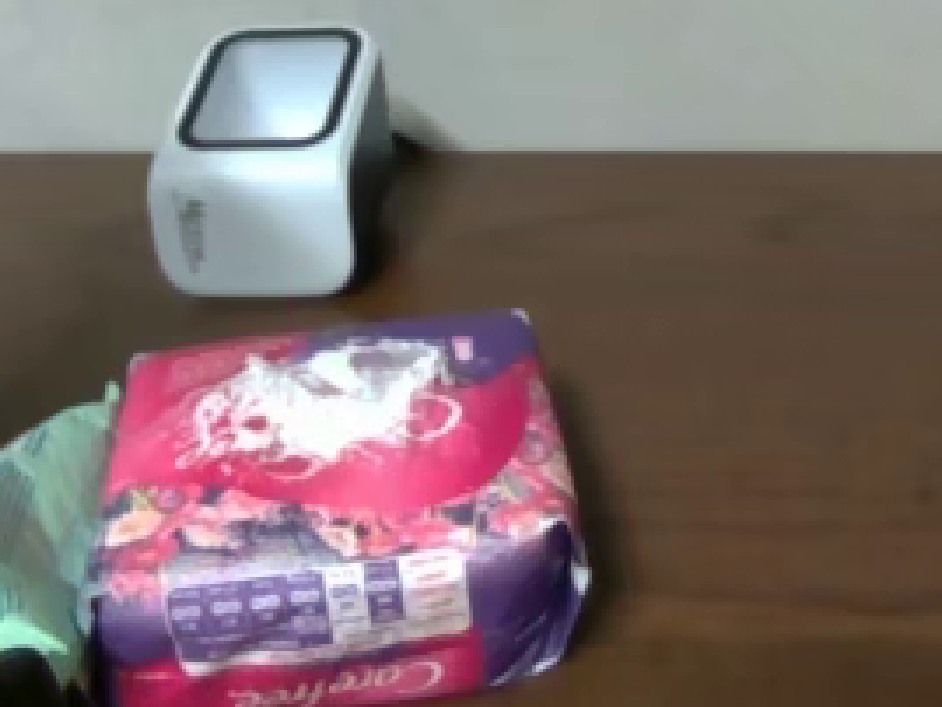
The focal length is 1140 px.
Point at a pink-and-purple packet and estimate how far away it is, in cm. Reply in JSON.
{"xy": [337, 554], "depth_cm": 28.1}
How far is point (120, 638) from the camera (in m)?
0.276
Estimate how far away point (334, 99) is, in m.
0.492
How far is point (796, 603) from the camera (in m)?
0.330
